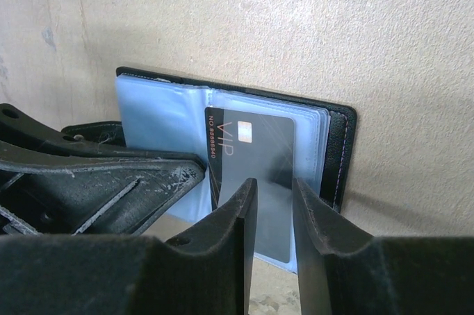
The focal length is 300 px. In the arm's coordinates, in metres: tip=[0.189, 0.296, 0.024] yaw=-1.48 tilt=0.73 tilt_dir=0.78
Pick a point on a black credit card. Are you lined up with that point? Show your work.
Black credit card: pixel (251, 138)
Where the gripper would land if lowered vertically: (281, 179)
Offset right in the picture: about -0.017 m
Offset up in the picture: about 0.019 m
Picture right, in the arm's axes = (cos(yaw), sin(yaw)) = (cos(-1.48), sin(-1.48)) = (0.091, -0.996)
Picture up, in the arm's axes = (-sin(yaw), cos(yaw)) = (0.996, 0.091)
Move = offset right * picture right + offset up * picture up = -0.017 * (0.091, -0.996) + 0.019 * (0.996, 0.091) = (0.017, 0.019) m
Target = tip + move = (0.189, 0.296) + (0.017, 0.019) = (0.206, 0.315) m
Length of the move = sqrt(0.017^2 + 0.019^2) = 0.025 m
Lined up (within 0.02 m)? 0.025 >= 0.02, so no
